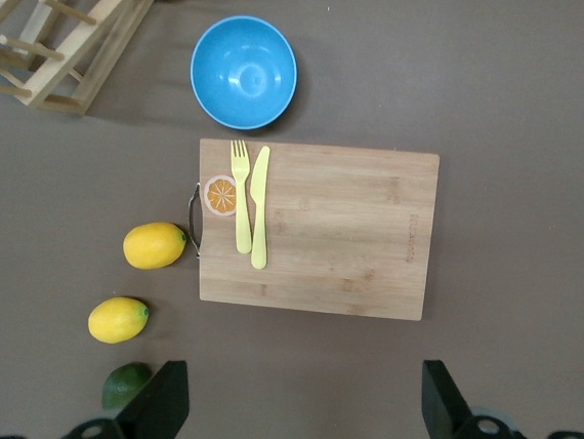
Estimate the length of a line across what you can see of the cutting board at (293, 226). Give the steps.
True size ≈ 32.0 cm
Edge pixels: (203, 219), (431, 237)
Size in pixels = √((431 - 203)² + (237 - 219)²) = 229 px
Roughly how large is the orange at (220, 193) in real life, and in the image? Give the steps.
True size ≈ 5.4 cm
Edge pixels: (220, 175), (220, 214)
Size in pixels = 214 - 175 = 39 px
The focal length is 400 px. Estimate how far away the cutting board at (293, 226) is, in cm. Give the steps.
Distance = focal length × true size / size in pixels = 400 × 32.0 / 229 = 55.9 cm
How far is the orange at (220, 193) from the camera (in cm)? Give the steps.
Distance = focal length × true size / size in pixels = 400 × 5.4 / 39 = 55.4 cm
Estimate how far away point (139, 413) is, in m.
0.114
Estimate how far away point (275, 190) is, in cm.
55.0
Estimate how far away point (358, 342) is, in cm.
59.5
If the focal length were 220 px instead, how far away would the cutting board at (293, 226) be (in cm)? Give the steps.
Distance = focal length × true size / size in pixels = 220 × 32.0 / 229 = 30.7 cm
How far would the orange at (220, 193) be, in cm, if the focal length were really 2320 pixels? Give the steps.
Distance = focal length × true size / size in pixels = 2320 × 5.4 / 39 = 321.2 cm
